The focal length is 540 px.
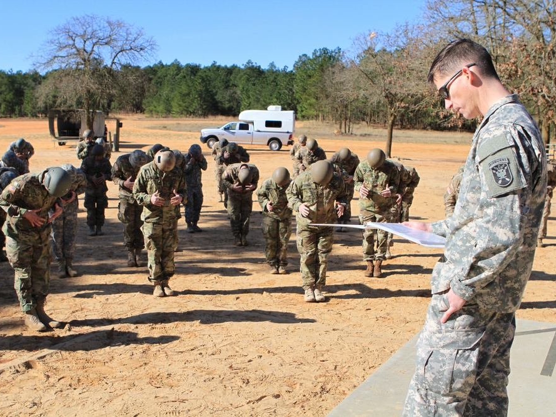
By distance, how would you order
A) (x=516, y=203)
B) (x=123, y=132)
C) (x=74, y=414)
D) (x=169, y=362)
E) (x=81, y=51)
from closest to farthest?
1. (x=516, y=203)
2. (x=74, y=414)
3. (x=169, y=362)
4. (x=81, y=51)
5. (x=123, y=132)

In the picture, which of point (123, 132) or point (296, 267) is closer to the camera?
point (296, 267)

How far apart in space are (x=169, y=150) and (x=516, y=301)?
5.40 m

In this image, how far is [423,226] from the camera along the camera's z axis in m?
3.11

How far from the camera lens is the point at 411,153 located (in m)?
32.3

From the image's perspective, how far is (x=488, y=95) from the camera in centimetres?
260

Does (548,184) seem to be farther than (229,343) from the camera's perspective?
Yes

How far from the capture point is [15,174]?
7.22 meters

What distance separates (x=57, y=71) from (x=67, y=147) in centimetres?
488

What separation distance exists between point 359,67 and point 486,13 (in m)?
10.9

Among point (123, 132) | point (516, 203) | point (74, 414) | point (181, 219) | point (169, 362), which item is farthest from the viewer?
point (123, 132)

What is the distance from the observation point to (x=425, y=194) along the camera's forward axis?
1722 centimetres

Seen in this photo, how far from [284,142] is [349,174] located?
21810 mm

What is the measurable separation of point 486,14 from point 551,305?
14144mm

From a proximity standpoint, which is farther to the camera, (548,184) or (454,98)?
(548,184)

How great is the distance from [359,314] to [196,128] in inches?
1877

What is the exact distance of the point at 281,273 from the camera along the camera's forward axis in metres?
8.70

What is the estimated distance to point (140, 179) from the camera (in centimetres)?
714

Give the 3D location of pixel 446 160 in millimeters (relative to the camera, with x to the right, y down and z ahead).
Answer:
(8819, -2484, 28592)

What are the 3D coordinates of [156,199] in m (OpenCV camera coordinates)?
(-1.52, -0.12, 6.75)

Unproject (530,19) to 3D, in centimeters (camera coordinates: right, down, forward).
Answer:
(819, -614, 1786)

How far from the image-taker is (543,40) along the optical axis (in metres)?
17.6

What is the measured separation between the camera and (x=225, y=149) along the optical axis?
12030mm
